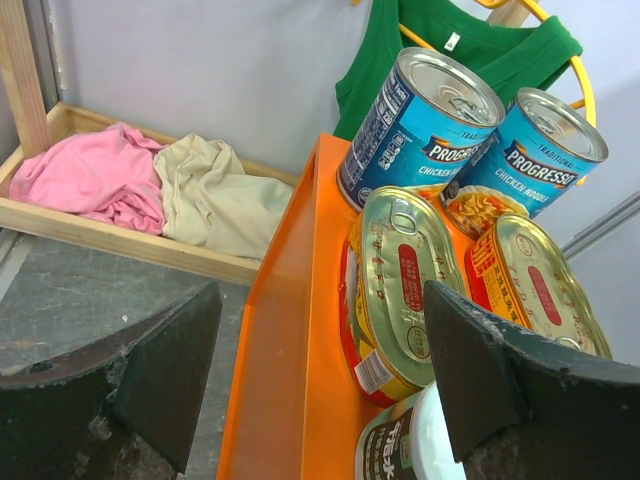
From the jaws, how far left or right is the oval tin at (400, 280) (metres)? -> That's 0.048 m to the right.
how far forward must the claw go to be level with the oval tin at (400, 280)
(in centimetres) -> 5.1 cm.
